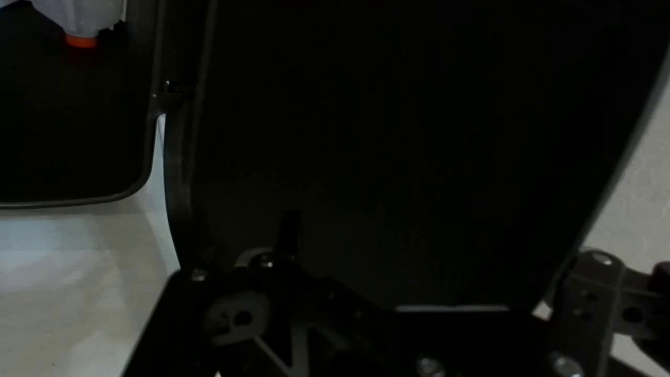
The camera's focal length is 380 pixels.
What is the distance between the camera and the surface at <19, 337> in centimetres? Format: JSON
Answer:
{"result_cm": 39.0}
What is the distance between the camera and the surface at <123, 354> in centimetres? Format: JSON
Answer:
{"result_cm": 43.6}
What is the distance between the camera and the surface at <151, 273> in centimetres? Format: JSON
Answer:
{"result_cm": 43.3}
